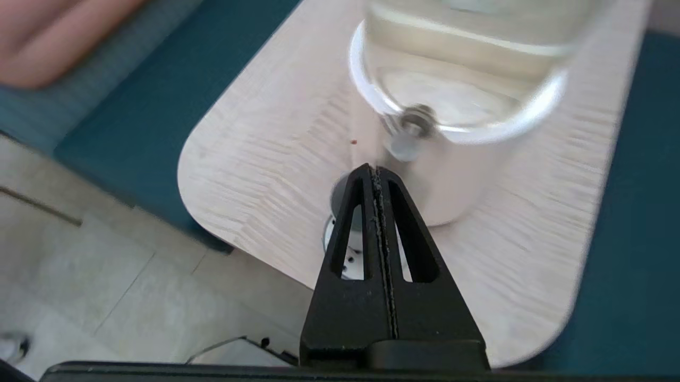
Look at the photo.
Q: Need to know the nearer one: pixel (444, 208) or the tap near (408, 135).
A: The tap near (408, 135)
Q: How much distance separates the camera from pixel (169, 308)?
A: About 124.9 centimetres
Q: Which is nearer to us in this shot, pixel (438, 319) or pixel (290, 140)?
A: Pixel (438, 319)
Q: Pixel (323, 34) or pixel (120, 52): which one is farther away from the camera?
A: Pixel (120, 52)
